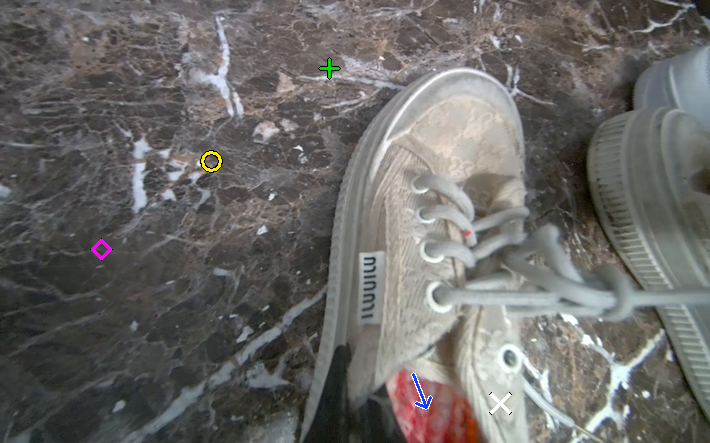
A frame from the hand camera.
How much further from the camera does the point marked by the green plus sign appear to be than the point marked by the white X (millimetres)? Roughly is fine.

I'd say 98 mm.

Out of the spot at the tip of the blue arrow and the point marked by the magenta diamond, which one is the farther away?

Probably the point marked by the magenta diamond.

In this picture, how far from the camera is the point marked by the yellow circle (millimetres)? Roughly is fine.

I'd say 144 mm.

